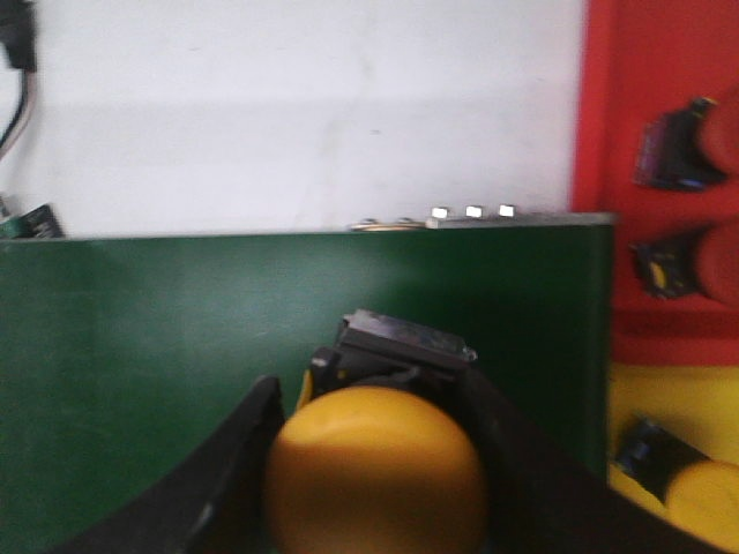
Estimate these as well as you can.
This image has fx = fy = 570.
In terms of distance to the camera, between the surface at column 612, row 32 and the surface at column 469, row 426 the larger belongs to the surface at column 612, row 32.
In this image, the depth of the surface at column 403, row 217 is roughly 30.5 centimetres.
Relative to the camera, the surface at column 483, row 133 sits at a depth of 30.1 centimetres.
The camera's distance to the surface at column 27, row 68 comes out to 31.0 centimetres.
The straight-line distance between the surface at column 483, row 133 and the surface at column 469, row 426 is 22.8 centimetres.
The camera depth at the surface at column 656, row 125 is 27.6 centimetres.
